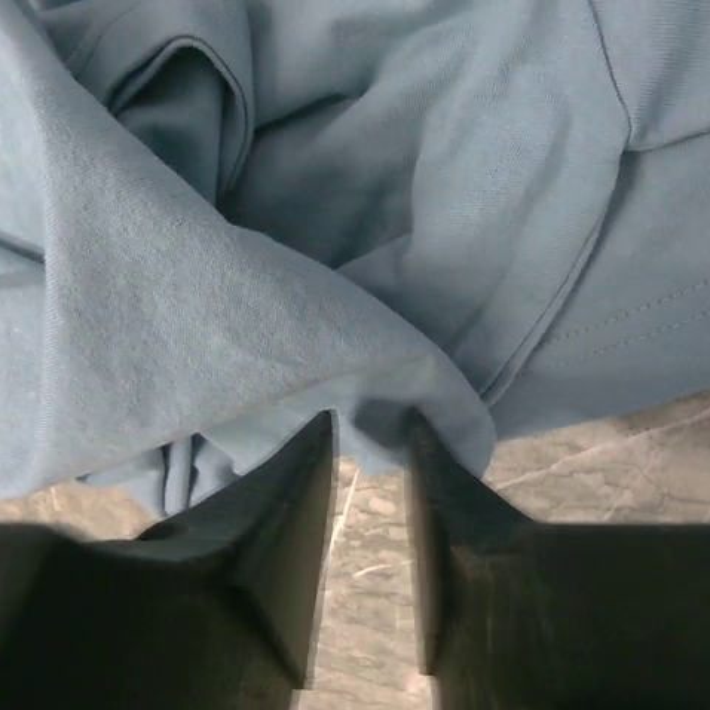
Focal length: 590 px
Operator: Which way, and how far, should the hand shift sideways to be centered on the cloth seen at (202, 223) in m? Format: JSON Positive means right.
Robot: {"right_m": -0.032}
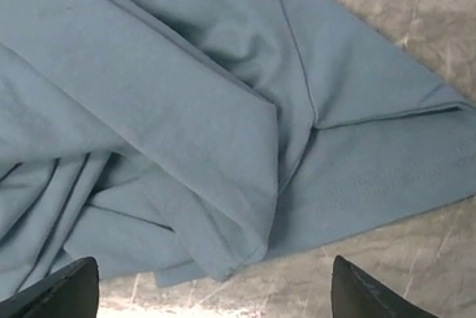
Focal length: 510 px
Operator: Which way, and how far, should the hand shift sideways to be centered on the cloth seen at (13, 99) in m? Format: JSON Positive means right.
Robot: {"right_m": -0.124}
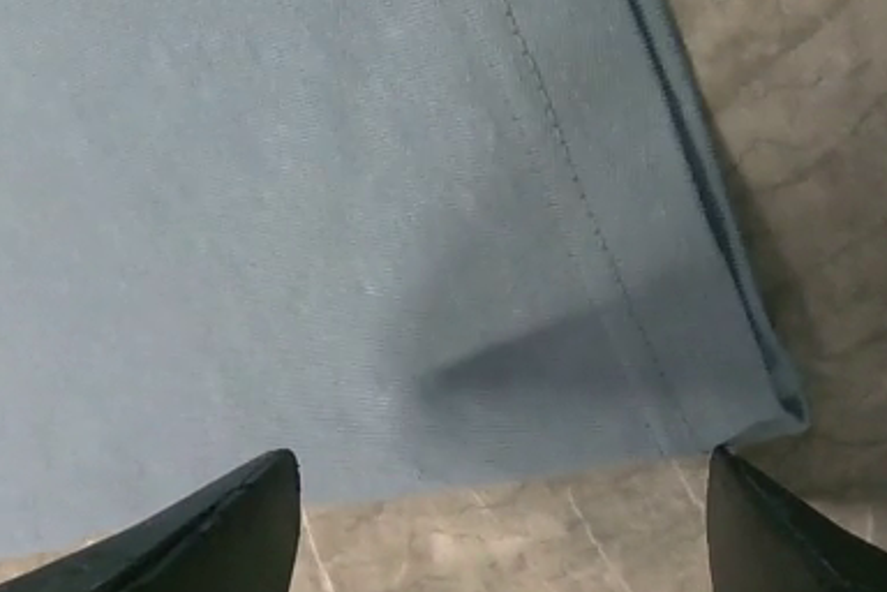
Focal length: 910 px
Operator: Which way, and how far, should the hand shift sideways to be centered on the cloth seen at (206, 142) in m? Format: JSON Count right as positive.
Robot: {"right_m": -0.053}
